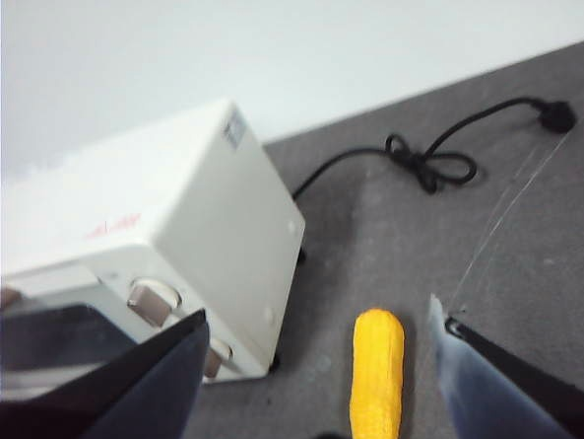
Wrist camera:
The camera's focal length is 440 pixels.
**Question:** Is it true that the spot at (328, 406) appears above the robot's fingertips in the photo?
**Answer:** no

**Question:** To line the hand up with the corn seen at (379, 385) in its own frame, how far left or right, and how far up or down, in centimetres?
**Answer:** right: 4.3 cm, down: 15.6 cm

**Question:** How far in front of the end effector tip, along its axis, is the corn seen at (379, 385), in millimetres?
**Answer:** 158 mm

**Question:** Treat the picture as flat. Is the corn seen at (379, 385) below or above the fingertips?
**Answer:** below

